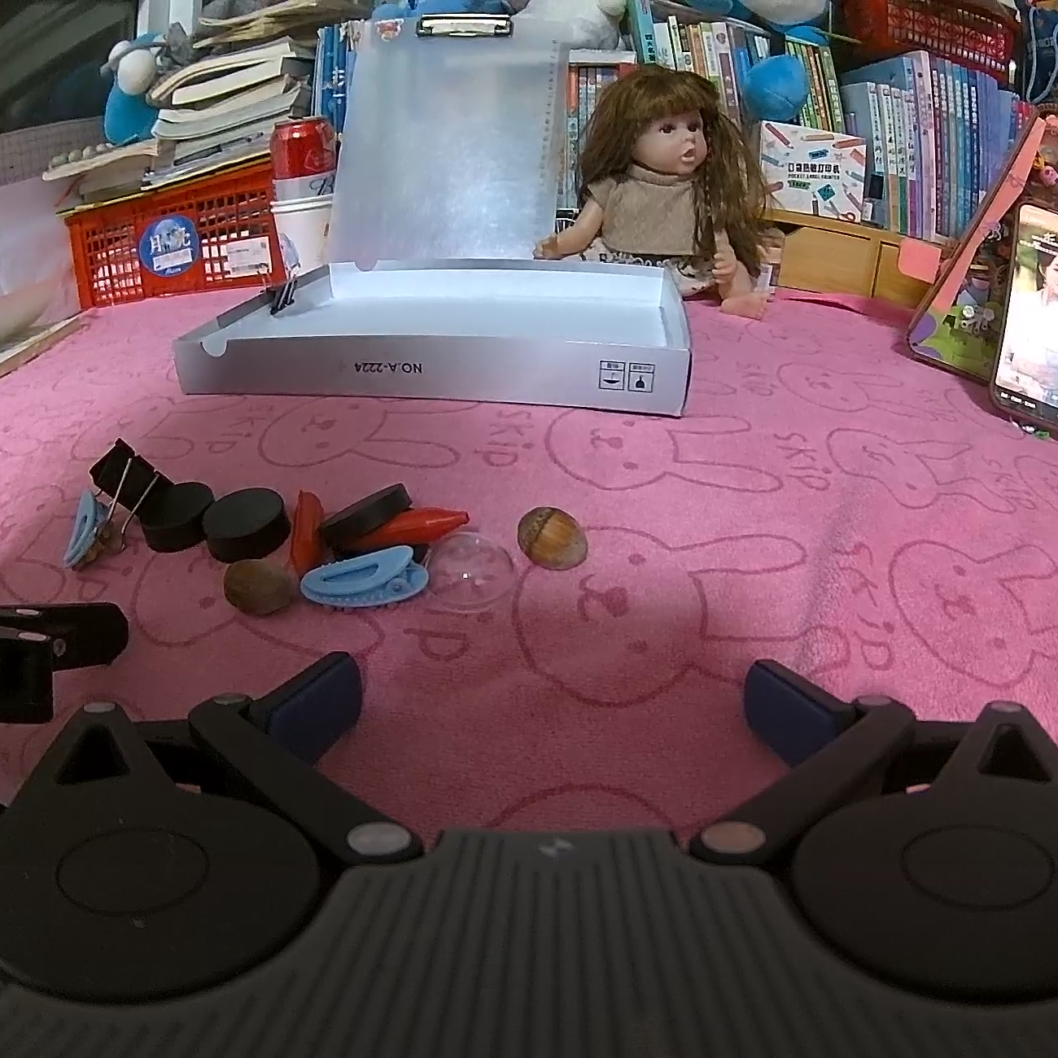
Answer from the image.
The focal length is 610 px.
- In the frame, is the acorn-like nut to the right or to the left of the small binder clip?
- right
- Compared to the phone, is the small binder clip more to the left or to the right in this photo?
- left
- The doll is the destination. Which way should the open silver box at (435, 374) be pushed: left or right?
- right
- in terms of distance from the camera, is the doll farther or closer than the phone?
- farther
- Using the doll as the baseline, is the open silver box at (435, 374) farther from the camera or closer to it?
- closer
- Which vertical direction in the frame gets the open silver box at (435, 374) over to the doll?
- up
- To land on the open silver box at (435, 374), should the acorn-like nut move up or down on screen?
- up
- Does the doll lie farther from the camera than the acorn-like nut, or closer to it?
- farther
